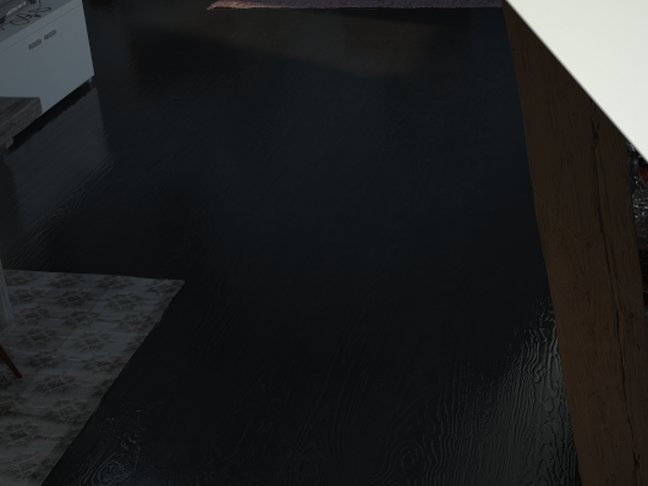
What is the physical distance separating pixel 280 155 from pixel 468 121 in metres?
0.98

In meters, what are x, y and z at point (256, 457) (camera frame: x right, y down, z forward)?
(-0.19, 0.61, 3.11)

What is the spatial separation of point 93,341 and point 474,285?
1357 millimetres

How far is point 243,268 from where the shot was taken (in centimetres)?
416

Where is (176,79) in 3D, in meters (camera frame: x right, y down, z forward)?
(-0.86, -0.95, 6.32)

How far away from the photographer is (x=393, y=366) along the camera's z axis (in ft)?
11.4

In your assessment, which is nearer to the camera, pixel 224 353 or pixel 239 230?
pixel 224 353

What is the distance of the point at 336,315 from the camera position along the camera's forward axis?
3786 millimetres

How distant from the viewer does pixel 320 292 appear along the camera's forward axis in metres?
3.94

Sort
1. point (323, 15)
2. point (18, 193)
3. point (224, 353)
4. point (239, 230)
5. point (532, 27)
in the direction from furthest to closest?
1. point (323, 15)
2. point (18, 193)
3. point (239, 230)
4. point (224, 353)
5. point (532, 27)

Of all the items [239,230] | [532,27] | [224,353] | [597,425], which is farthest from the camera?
[239,230]

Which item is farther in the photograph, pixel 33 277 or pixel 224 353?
pixel 33 277

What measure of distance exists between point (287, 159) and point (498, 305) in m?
1.67

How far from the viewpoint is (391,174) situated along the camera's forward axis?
4871mm

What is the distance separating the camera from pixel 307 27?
7151 mm

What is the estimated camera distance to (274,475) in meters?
3.03

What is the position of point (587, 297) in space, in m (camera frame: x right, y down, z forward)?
(0.44, 0.09, 1.80)

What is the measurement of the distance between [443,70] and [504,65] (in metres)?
0.35

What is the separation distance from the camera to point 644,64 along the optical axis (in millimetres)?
799

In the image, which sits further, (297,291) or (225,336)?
(297,291)

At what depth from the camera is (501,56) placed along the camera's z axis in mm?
6310

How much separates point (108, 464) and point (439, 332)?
1.17 meters

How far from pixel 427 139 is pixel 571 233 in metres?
3.49
